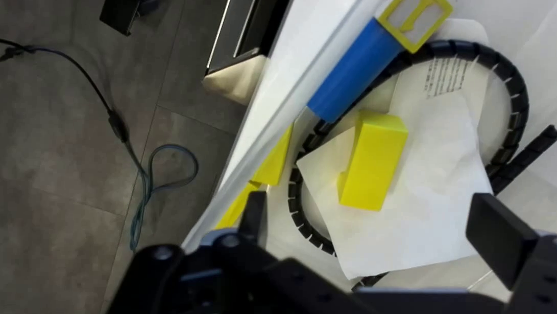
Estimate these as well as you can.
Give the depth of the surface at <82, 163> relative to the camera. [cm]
About 130.0 centimeters
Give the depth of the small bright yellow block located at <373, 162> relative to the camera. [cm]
About 24.5 centimeters
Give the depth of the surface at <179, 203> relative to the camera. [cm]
About 137.5 centimeters
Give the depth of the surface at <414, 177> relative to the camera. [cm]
About 27.5 centimeters
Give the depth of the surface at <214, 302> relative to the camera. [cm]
About 11.5 centimeters
